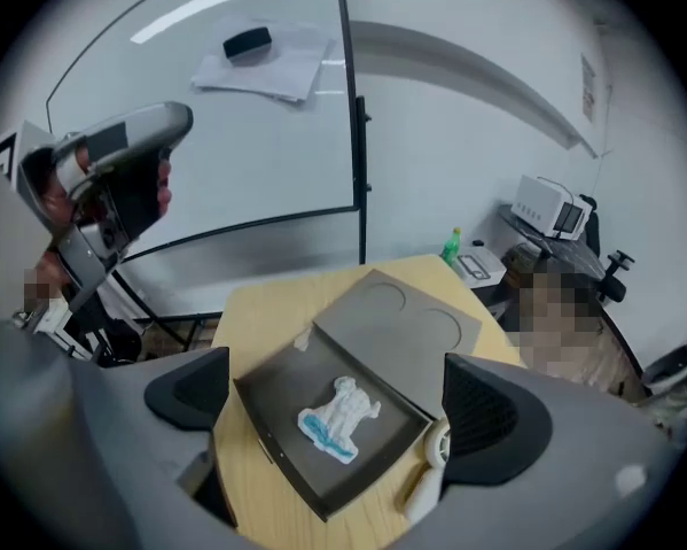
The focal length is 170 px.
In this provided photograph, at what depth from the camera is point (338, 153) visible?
0.420 meters

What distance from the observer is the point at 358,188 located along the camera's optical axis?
1.627ft

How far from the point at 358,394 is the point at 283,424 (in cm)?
12.3

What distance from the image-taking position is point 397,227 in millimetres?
974

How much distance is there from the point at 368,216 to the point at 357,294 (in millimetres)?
673

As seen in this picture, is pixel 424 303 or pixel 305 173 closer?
pixel 424 303

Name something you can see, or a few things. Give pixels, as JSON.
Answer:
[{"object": "ring", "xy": [435, 456]}]

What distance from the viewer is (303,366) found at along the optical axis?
10.76 inches

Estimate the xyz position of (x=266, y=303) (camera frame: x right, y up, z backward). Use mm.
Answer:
(-187, -70, -396)

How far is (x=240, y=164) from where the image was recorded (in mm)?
384

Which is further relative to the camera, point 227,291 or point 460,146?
point 227,291

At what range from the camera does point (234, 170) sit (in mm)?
389

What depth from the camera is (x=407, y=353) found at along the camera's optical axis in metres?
0.238

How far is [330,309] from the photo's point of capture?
310 millimetres

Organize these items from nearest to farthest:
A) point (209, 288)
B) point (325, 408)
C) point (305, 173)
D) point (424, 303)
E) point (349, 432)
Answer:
1. point (349, 432)
2. point (325, 408)
3. point (424, 303)
4. point (305, 173)
5. point (209, 288)

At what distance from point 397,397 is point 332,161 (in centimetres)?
54.7

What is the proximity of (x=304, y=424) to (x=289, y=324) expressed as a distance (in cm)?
19.9

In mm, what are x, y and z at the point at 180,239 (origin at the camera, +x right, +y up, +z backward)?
(-580, 128, -469)
